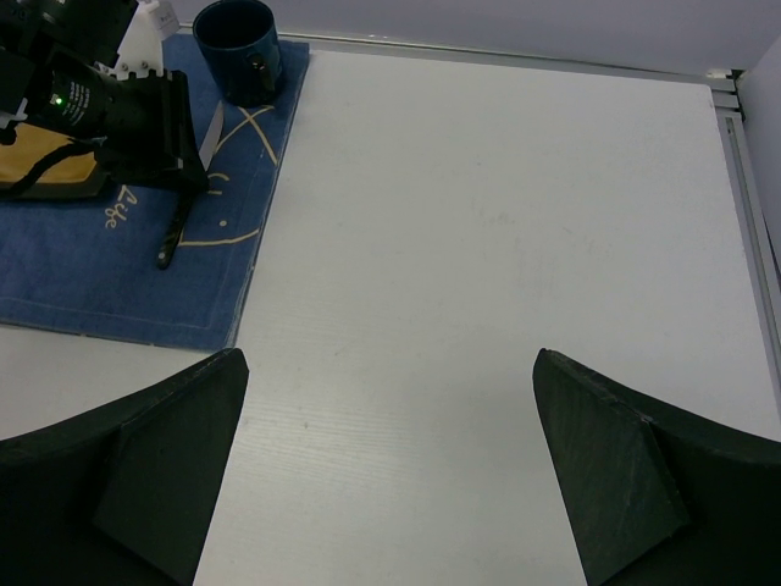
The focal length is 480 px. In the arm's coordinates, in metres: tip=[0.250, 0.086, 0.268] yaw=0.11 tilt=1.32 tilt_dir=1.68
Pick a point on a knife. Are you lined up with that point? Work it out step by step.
Knife: pixel (181, 217)
Where the gripper would land if lowered vertically: (395, 464)
Gap right in the picture ≈ -0.218 m
Gap up in the picture ≈ 0.238 m
Picture right, in the arm's axes = (cos(yaw), sin(yaw)) = (cos(0.11), sin(0.11)) = (0.994, 0.110)
Picture up, in the arm's axes = (-sin(yaw), cos(yaw)) = (-0.110, 0.994)
Move = gap right · picture right + gap up · picture up = -0.218 · (0.994, 0.110) + 0.238 · (-0.110, 0.994) = (-0.243, 0.213) m
Target = tip + move = (0.250, 0.086) + (-0.243, 0.213) = (0.007, 0.299) m
Length of the move = √((-0.243)² + 0.213²) = 0.323 m
Lined up (within 0.02 m)? 0.323 ≥ 0.02, so no
